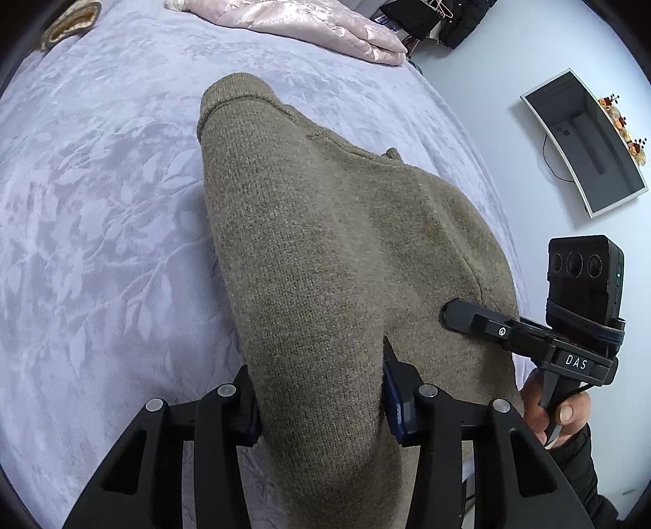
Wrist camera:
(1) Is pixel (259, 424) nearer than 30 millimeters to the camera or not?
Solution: no
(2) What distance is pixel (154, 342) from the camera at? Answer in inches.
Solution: 5 inches
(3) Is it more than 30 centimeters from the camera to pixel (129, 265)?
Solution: no
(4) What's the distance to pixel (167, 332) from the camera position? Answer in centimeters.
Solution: 14 centimeters
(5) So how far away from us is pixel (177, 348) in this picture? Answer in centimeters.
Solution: 14 centimeters
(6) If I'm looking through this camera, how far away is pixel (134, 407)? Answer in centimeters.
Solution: 11 centimeters
